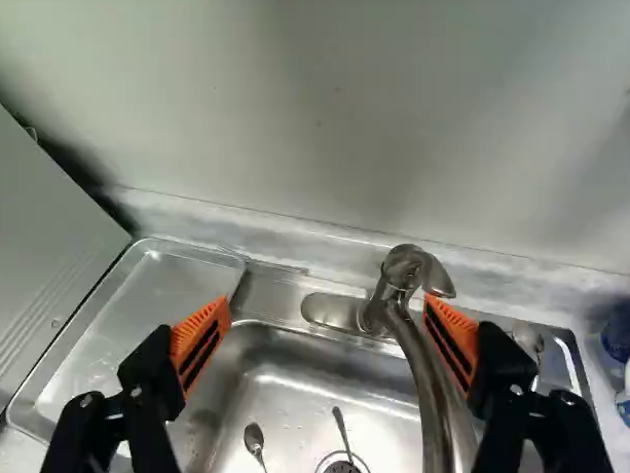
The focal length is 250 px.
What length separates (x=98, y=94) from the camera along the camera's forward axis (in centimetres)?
31.9

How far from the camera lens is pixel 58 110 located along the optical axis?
0.359 meters

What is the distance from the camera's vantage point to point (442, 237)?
1.187 feet

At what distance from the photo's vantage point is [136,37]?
0.254 meters

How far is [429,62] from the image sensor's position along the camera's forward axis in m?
0.207

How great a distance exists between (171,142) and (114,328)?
1.039 feet

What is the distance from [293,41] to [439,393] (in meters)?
0.312

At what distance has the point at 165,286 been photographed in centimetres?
45.0

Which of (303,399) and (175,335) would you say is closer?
(175,335)

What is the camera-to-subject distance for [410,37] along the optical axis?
19.8cm

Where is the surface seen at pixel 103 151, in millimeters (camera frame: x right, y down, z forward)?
(-338, -135, 404)

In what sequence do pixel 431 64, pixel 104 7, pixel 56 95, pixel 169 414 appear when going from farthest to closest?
pixel 56 95 > pixel 104 7 > pixel 431 64 > pixel 169 414

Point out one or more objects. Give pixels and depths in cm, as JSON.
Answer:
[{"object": "faucet", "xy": [429, 385], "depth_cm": 17.7}, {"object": "metal tray", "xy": [141, 306], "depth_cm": 42.9}, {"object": "spoon", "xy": [255, 439], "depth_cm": 47.2}]

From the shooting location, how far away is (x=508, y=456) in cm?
7.5

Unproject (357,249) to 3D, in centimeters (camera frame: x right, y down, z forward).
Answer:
(6.9, 2.2, 39.9)

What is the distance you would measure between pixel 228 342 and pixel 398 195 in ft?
1.173

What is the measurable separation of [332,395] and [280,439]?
0.428 ft

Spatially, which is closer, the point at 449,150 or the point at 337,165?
the point at 449,150
